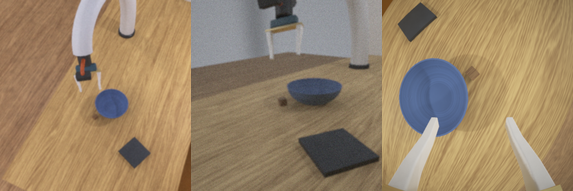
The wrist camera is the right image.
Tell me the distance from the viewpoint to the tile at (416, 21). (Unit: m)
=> 0.253 metres, roughly.
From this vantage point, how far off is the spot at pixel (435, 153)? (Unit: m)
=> Around 0.253 metres.
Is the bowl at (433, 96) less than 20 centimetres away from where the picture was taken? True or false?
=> false
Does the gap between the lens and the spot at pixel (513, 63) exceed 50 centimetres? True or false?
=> false
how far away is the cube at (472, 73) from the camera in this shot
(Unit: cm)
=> The camera is 22.5 centimetres from the cube at (472, 73).
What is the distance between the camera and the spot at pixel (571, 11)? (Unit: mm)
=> Depth: 213 millimetres.
